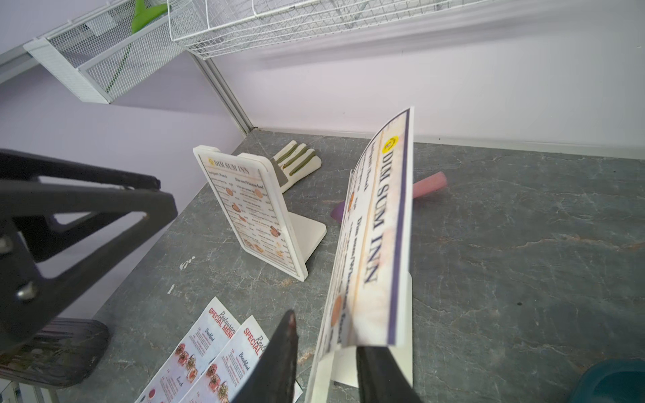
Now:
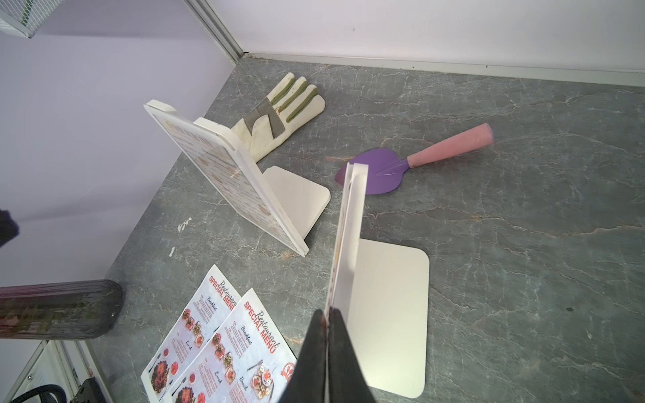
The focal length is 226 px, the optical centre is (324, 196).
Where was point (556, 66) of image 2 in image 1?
[483, 138]
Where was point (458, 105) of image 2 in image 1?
[421, 163]
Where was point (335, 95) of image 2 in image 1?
[329, 156]
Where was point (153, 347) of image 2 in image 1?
[137, 390]
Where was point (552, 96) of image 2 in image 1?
[484, 157]
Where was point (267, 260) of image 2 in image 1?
[268, 288]
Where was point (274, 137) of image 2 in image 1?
[280, 185]
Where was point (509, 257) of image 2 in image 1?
[470, 268]
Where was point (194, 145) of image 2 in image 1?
[227, 177]
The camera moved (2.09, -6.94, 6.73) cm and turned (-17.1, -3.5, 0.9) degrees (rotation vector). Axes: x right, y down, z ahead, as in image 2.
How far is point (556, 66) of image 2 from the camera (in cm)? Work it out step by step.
Same point in image 1: (483, 138)
Lens distortion: small, but non-square pixels can throw off triangulation
Estimated depth: about 29.2 cm
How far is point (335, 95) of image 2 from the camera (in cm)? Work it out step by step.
Same point in image 1: (329, 156)
Lens distortion: small, but non-square pixels can throw off triangulation
Estimated depth: about 44.1 cm
